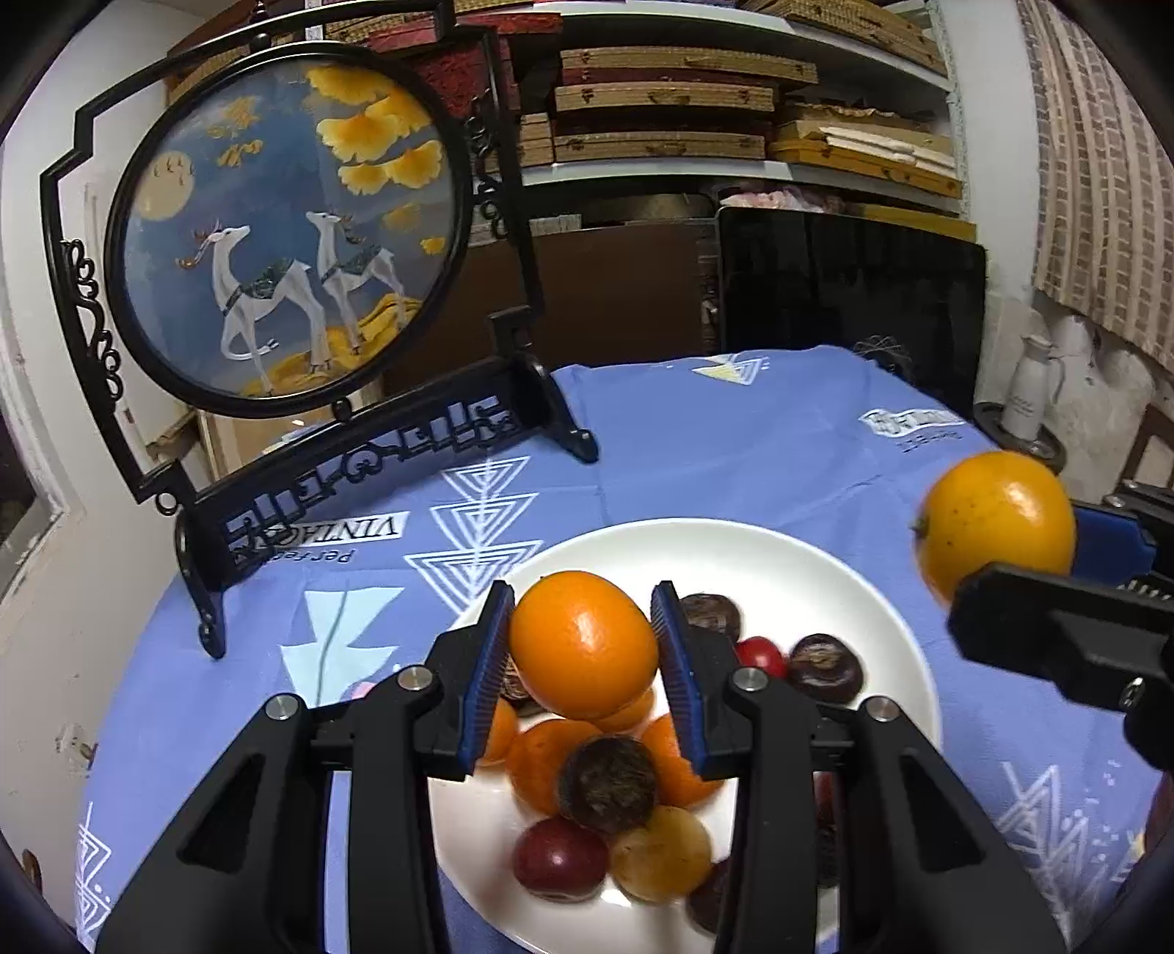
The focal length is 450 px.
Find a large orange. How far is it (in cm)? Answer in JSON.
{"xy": [580, 641], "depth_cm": 9.5}
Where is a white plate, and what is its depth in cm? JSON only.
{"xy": [792, 591], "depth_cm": 24.2}
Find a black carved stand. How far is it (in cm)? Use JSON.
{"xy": [230, 525], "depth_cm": 29.9}
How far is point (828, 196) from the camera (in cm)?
94.6
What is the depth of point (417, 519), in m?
0.366
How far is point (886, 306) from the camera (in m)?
0.939
